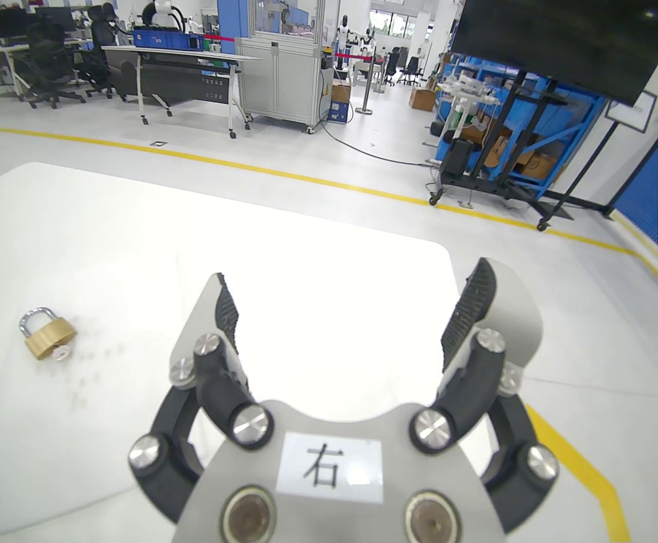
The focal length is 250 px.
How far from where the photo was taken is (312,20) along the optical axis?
2.51 metres

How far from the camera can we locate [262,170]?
2.15m

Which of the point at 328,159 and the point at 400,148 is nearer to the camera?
the point at 328,159

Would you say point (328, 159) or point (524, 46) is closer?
point (524, 46)

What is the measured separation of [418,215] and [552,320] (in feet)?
3.40

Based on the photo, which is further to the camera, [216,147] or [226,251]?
[216,147]

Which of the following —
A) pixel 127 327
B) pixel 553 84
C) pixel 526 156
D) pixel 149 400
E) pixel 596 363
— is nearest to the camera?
pixel 149 400

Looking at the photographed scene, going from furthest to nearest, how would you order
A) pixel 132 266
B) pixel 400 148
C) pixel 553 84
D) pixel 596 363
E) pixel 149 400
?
pixel 400 148
pixel 553 84
pixel 596 363
pixel 132 266
pixel 149 400

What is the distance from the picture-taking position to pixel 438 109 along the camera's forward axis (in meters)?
3.74

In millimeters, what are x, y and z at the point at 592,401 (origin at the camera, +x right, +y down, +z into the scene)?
(1066, 583, 903)

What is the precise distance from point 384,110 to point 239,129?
2.87 m

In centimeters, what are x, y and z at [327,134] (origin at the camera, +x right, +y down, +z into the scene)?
(-5.1, -155.8, 303.3)

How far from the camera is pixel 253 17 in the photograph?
2.38m

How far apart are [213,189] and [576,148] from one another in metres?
3.08

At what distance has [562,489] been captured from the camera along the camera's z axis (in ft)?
2.24

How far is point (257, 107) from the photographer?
2.82 metres

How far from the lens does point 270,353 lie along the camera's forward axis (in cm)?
29.1

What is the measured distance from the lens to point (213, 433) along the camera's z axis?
22.7cm

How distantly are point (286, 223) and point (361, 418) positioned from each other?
34.4 cm

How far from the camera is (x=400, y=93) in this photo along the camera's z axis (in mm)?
5643

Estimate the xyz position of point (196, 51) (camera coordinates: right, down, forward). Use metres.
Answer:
(-1.282, -1.960, 2.147)

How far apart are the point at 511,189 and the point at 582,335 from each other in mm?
1275

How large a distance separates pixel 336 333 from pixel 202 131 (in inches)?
125.52
